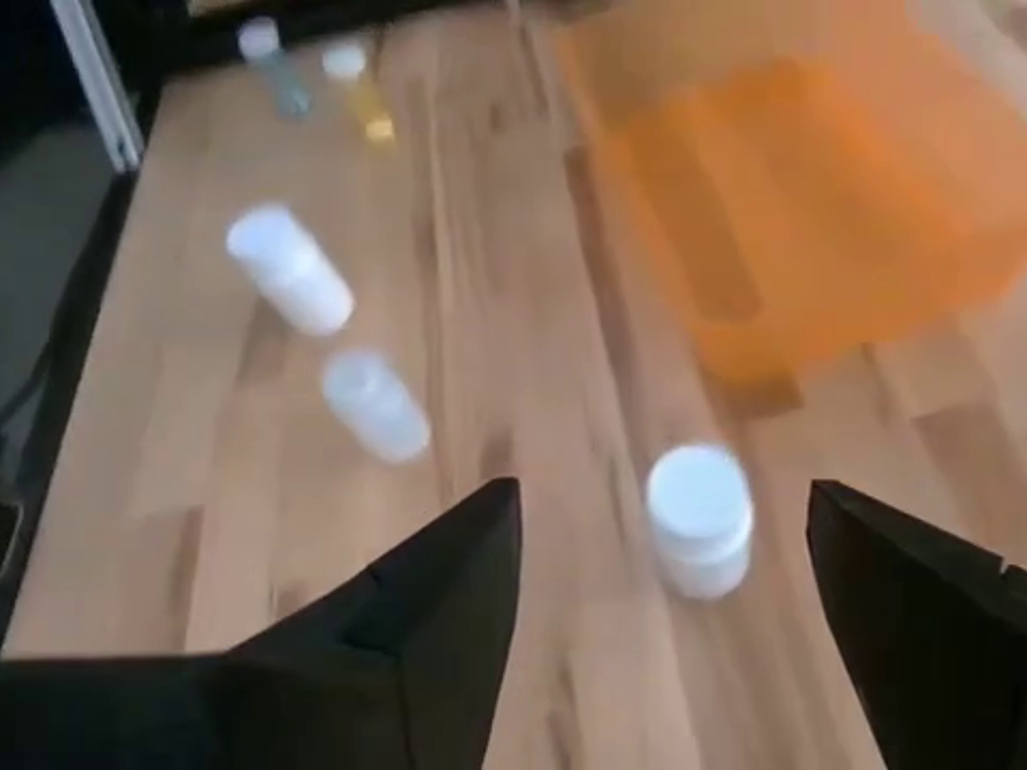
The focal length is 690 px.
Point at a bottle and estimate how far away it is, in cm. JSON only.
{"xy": [277, 249], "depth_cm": 35.3}
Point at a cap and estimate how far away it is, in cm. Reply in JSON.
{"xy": [257, 39], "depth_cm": 48.5}
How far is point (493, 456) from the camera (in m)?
0.346
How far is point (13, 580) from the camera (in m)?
0.347
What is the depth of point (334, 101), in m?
0.534
